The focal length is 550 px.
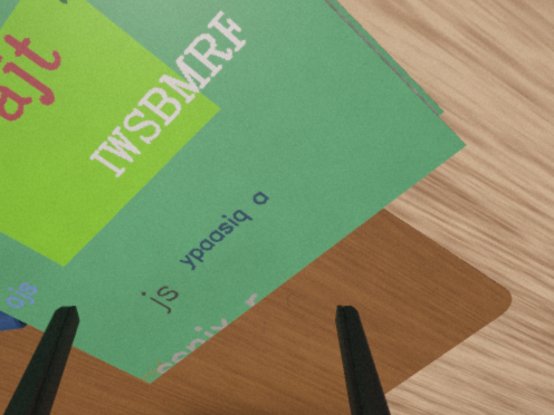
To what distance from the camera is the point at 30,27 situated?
12.8 cm

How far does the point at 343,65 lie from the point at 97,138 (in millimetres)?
69

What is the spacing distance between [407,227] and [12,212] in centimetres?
13.4

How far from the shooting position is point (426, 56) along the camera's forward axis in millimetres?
164

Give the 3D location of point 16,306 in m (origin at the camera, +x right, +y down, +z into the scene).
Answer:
(-0.090, 0.034, 0.186)

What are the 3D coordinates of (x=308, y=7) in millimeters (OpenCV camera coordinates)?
(8, -48, 130)

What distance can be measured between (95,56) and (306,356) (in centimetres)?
16.3

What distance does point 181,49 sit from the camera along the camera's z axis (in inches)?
5.30

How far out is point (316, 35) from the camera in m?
0.135

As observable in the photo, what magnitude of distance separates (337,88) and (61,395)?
0.652ft

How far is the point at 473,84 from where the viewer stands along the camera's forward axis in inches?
6.70

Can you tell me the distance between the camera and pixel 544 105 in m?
0.176

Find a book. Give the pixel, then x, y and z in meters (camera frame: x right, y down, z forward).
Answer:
(135, 126), at (-0.038, -0.022, 0.147)

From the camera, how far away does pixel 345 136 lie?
0.153 metres

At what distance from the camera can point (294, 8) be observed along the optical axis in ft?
0.428
